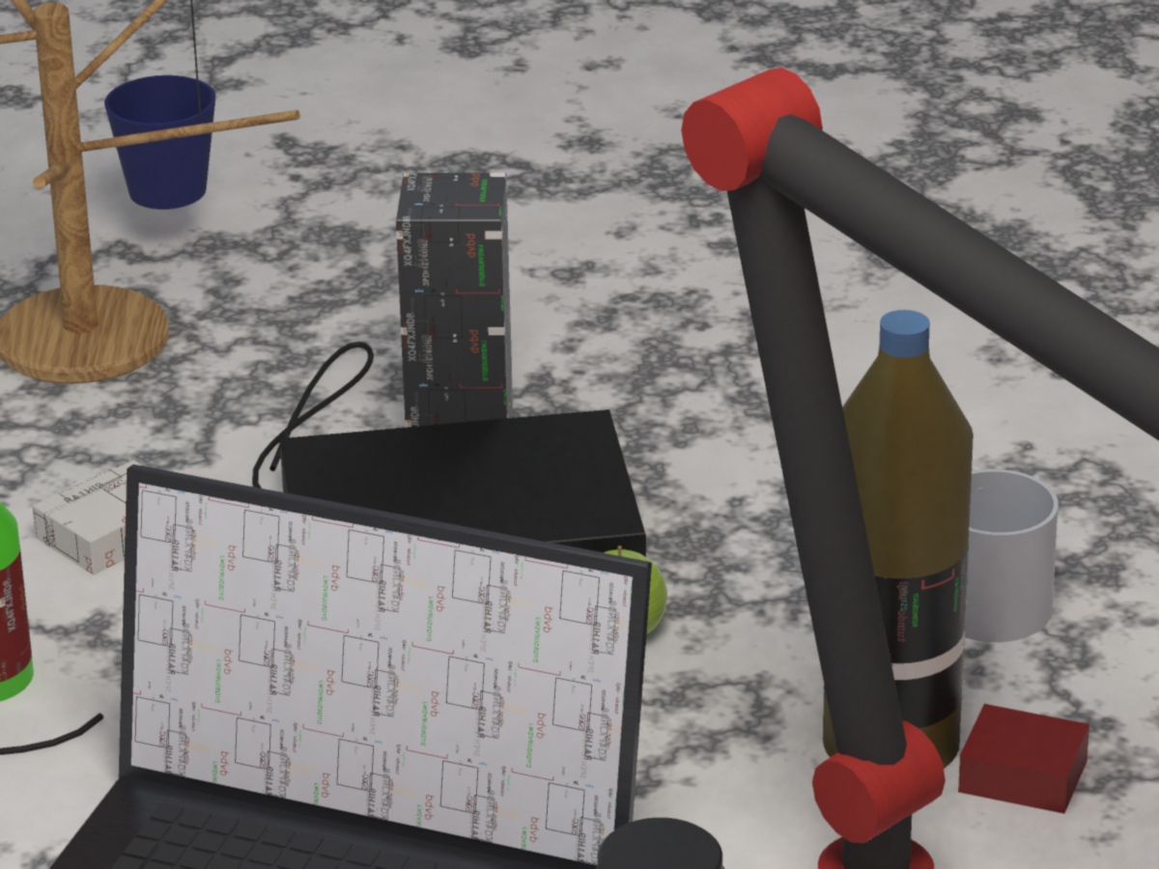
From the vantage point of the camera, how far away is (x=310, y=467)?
8.900 ft

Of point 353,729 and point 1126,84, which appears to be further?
point 1126,84

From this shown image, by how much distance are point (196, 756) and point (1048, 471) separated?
0.688m

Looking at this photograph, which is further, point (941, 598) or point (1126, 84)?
point (1126, 84)

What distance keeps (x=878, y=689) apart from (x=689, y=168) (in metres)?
0.983

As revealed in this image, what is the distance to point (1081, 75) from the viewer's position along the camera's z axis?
130.23 inches

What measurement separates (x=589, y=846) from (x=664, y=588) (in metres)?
0.273

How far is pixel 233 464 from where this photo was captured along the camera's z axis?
2.798 metres

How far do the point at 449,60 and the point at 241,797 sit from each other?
1.073m

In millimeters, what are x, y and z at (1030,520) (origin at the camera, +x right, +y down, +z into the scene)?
(304, 58, 2623)

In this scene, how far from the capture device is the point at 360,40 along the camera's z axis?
3.389 metres

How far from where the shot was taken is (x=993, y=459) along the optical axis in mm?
2789

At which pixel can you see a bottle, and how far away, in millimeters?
[915,522], 2361 millimeters

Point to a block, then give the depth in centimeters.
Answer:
(1024, 758), 243.3 centimeters

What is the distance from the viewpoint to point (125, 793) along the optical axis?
244.6cm

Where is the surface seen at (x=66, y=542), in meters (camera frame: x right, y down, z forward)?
(-0.355, 0.074, 2.688)

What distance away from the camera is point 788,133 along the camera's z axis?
214.4 cm

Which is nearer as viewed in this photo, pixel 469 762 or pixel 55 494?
pixel 469 762

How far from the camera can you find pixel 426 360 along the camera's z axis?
9.028ft
